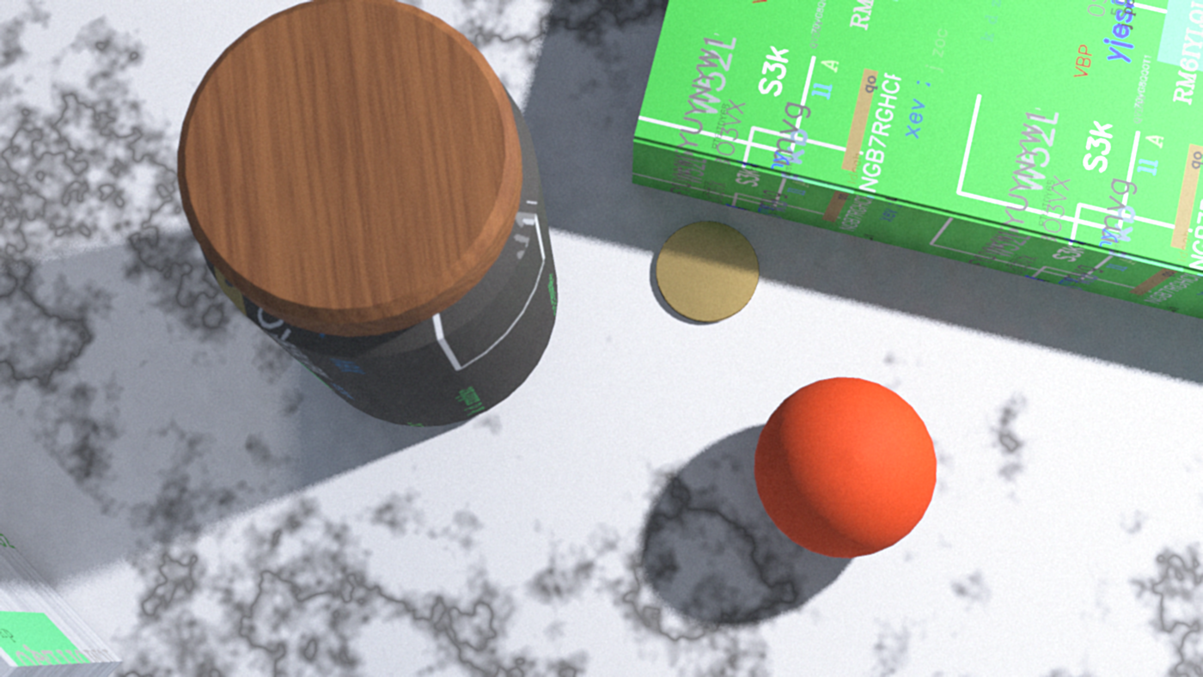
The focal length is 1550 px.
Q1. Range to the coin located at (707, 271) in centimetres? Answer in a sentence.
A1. The z-distance from the camera to the coin located at (707, 271) is 36.8 centimetres.

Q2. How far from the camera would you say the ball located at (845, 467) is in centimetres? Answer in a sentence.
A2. The range from the camera to the ball located at (845, 467) is 32.1 centimetres.

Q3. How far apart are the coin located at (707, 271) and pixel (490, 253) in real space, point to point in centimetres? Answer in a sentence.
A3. The segment joining the coin located at (707, 271) and pixel (490, 253) has a length of 11.8 centimetres.

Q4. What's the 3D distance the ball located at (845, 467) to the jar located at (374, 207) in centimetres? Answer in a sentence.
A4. The vector from the ball located at (845, 467) to the jar located at (374, 207) has a length of 12.1 centimetres.

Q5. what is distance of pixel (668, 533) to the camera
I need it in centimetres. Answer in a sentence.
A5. The camera is separated from pixel (668, 533) by 35.8 centimetres.

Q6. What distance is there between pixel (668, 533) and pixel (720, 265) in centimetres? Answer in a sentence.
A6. The distance separating pixel (668, 533) and pixel (720, 265) is roughly 6.5 centimetres.

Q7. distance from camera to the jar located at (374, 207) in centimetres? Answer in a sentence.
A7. In this image, the depth of the jar located at (374, 207) is roughly 25.4 centimetres.

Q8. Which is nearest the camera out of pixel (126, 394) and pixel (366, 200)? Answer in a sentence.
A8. Comparing pixel (126, 394) and pixel (366, 200), the smaller distance from the camera belongs to pixel (366, 200).

